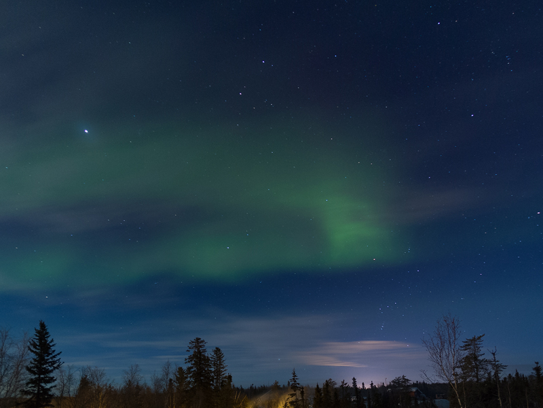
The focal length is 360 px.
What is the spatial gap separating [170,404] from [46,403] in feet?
51.1

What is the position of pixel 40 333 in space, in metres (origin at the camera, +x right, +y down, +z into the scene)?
(-31.06, 17.38, 48.97)

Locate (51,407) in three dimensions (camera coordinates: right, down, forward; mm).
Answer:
(-28130, 25963, 46531)

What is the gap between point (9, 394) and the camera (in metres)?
36.9

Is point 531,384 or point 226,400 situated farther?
point 531,384

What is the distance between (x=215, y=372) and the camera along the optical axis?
195 feet

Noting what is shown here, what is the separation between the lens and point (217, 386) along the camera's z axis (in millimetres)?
58094

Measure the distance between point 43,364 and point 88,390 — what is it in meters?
11.5

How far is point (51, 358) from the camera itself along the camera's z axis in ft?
160

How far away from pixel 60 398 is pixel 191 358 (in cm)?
1860

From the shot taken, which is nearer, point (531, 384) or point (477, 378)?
point (477, 378)

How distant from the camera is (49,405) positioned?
46.4m

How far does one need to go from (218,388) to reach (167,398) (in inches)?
406

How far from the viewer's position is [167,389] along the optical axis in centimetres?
6650

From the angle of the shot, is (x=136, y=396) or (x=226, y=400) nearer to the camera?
(x=226, y=400)

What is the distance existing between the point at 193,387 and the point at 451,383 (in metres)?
42.6

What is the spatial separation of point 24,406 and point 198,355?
22.2 m

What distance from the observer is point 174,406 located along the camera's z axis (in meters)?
48.8

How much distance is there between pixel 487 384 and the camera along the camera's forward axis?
180 ft

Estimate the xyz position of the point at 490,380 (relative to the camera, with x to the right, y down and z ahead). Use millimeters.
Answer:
(34302, 27602, 57094)

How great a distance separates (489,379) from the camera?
5425cm
